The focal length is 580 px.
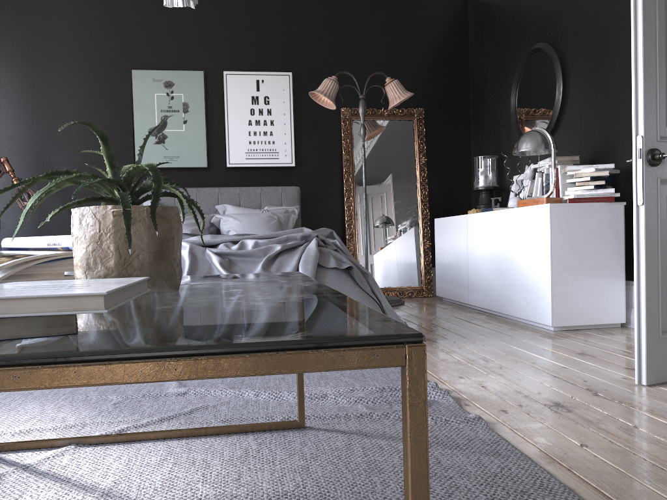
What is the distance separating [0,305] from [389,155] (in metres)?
6.23

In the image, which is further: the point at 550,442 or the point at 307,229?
the point at 307,229

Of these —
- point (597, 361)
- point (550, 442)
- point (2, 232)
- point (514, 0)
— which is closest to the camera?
point (550, 442)

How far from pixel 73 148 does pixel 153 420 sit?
4.89 metres

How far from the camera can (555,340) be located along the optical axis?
144 inches

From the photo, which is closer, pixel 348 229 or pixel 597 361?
pixel 597 361

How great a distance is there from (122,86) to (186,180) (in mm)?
1196

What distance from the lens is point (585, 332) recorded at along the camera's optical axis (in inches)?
156

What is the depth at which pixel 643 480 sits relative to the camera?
156 centimetres

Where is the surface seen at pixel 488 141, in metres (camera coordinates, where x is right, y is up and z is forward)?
(1.71, 1.33, 6.40)

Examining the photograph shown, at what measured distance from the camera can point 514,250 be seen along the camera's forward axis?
4.45 m

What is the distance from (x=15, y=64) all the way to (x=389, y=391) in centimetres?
572

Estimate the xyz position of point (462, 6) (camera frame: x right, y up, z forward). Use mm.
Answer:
(1525, 3014, 6814)

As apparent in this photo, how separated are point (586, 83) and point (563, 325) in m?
1.98

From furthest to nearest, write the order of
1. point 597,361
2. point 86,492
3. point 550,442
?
point 597,361
point 550,442
point 86,492

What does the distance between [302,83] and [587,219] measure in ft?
12.3

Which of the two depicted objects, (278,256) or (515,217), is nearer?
(278,256)

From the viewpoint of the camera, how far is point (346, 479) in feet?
5.27

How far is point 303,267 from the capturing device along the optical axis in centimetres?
378

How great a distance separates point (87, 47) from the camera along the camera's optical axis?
6188mm

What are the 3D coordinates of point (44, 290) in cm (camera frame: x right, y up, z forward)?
(-36, -4, 72)

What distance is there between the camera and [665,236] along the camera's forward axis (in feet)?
8.38

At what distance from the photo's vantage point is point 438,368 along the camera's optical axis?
2963mm
